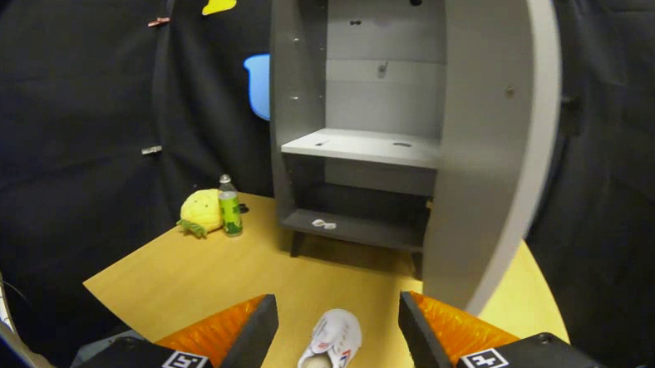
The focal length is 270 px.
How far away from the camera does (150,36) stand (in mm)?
799

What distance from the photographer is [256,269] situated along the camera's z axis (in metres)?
0.63

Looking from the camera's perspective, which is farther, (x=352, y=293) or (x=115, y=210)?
(x=115, y=210)

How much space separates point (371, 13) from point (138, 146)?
1.01 meters

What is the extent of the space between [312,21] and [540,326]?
100.4 cm

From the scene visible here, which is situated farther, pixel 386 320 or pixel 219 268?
pixel 219 268

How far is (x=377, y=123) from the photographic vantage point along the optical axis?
0.76m

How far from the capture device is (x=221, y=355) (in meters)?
0.08

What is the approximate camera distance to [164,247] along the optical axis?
70.7 centimetres

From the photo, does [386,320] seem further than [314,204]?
No

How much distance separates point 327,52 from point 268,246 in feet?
2.16

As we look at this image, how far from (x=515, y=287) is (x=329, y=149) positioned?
594mm

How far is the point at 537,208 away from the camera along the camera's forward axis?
96.2cm

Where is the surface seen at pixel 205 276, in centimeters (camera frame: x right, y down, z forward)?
(-30.9, 26.4, 60.1)

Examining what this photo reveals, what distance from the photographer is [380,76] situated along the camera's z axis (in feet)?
2.30

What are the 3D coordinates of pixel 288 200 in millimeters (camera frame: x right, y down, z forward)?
(-94, 45, 641)

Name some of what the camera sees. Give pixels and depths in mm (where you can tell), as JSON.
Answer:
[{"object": "yellow plush toy", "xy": [201, 212], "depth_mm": 755}, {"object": "shoe", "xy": [327, 365], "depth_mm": 340}, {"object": "table", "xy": [177, 282], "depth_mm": 571}, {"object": "cabinet door", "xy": [492, 98]}]

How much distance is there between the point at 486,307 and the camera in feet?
1.53
